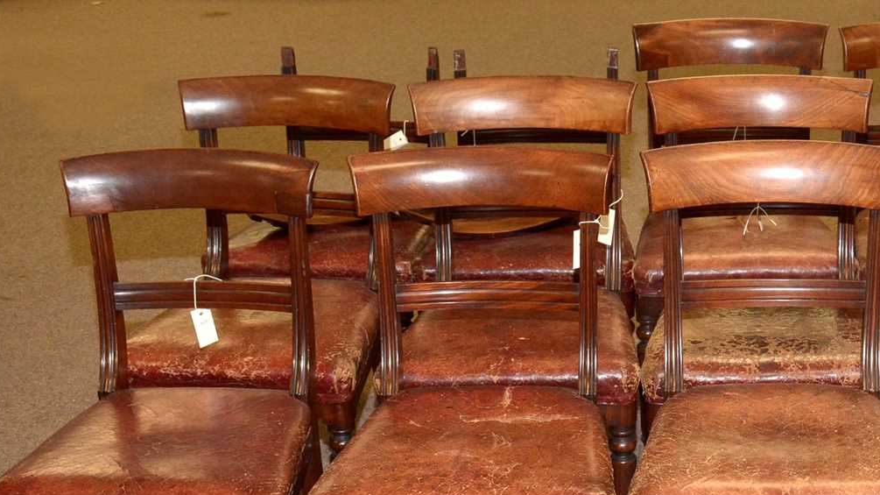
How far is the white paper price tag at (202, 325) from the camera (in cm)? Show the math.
Edge pixels: (196, 307), (206, 347)
Real size ≈ 7.8 cm
Apparent size = √((206 − 196)² + (347 − 307)²) = 41 px
Focal length ≈ 1400 px
Depth = focal length × real size / apparent size = 1400 × 7.8 / 41 = 266.3 cm
